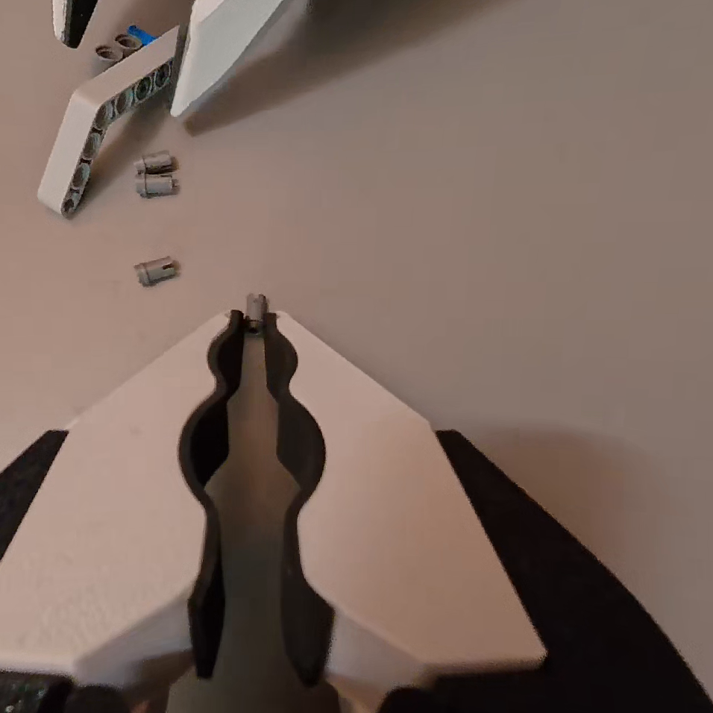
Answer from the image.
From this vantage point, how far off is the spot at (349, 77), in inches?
7
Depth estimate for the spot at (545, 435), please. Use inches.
6
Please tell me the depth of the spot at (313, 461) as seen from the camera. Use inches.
4
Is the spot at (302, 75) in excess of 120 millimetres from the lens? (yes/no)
yes
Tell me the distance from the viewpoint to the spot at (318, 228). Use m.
0.16
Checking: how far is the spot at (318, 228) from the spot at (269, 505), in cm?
7
